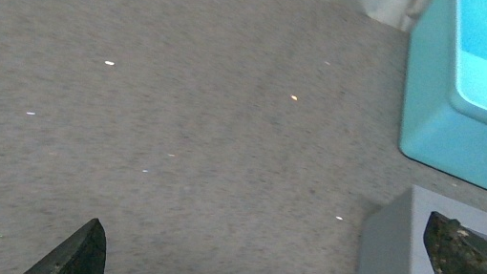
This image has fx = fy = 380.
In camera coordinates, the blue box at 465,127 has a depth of 0.339 m.
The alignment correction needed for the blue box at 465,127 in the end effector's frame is 0.207 m right and 0.078 m down.
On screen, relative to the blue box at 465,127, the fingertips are lower.
